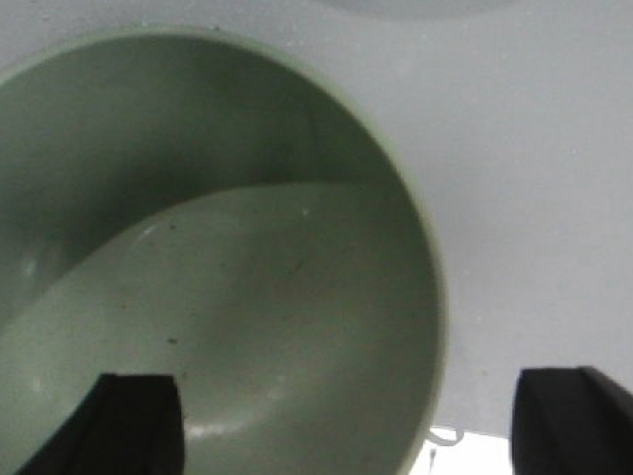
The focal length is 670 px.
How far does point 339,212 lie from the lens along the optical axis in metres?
0.204

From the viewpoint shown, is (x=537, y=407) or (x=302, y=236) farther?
(x=302, y=236)

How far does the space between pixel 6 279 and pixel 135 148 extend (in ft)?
0.171

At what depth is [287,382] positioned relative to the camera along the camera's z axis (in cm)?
21.4

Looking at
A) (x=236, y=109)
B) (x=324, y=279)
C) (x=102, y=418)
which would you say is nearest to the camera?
(x=102, y=418)

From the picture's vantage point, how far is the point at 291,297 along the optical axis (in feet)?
0.700

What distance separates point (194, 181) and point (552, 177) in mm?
113

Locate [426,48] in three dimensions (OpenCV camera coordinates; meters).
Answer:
(0.035, -0.060, 0.215)

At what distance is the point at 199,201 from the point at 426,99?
79 mm

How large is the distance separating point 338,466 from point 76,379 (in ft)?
0.293

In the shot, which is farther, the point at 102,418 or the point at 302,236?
the point at 302,236

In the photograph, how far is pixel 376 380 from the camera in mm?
188

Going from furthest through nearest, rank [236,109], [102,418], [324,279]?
[324,279], [236,109], [102,418]

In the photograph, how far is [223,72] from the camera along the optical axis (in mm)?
175

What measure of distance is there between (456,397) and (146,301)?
10.3cm

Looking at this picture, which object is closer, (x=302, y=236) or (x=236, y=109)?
(x=236, y=109)

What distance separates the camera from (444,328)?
0.163 meters

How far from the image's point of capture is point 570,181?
21.3 cm

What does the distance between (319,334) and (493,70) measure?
0.100 metres

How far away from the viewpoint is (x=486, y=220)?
21.4 cm

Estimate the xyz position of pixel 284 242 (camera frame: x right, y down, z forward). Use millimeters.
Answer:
(-10, 2, 213)

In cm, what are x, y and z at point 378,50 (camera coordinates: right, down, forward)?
(2.0, -6.0, 21.5)

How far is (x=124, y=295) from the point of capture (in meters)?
0.216
